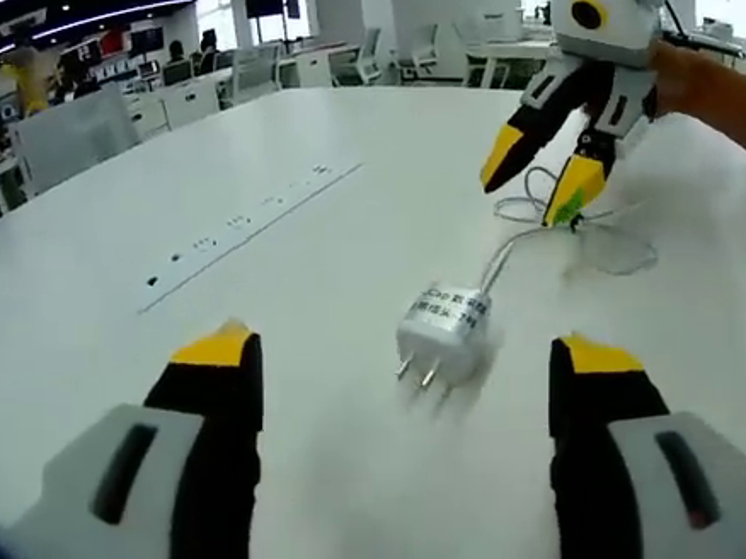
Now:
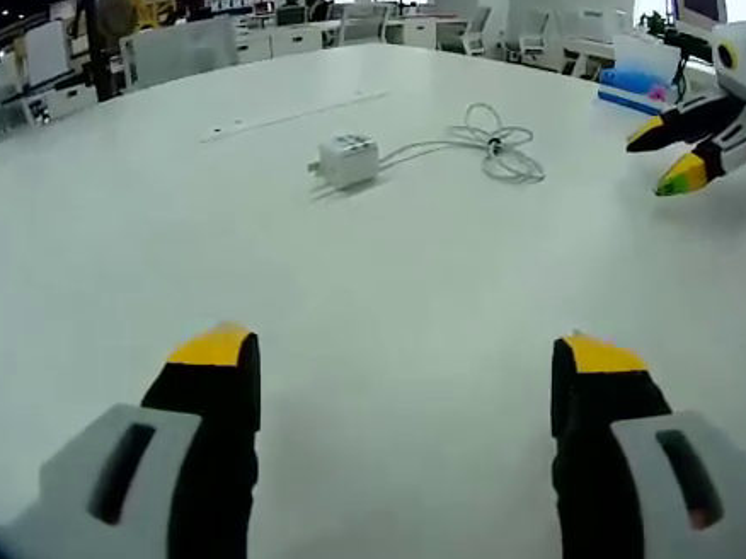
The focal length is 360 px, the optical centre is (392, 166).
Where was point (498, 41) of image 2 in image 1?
[390, 61]
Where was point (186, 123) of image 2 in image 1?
[100, 261]
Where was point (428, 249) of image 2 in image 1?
hidden
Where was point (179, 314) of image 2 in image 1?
out of view
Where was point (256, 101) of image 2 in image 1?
[182, 205]
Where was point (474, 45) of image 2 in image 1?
[369, 70]
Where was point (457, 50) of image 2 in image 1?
[353, 79]
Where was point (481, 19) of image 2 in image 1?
[371, 42]
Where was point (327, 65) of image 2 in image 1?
[248, 130]
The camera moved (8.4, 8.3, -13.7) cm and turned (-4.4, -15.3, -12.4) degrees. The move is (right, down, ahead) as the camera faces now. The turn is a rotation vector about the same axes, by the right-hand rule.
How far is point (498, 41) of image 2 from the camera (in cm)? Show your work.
In image 1: (390, 61)
Lens distortion: too large to triangulate
Depth ≈ 431.1 cm
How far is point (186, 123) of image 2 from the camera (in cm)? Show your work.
In image 1: (100, 261)
Lens distortion: too large to triangulate
Depth ≈ 49.4 cm
